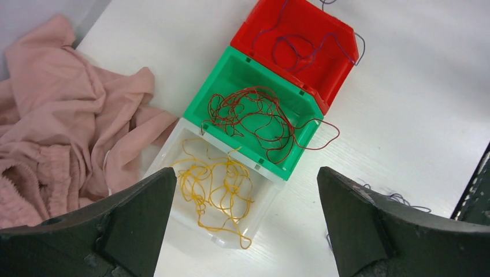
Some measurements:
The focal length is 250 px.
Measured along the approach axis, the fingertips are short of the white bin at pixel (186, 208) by seven centimetres.
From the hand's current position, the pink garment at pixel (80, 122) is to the left.
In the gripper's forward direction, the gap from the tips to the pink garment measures sixteen centimetres.
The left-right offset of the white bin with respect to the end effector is nine centimetres left.
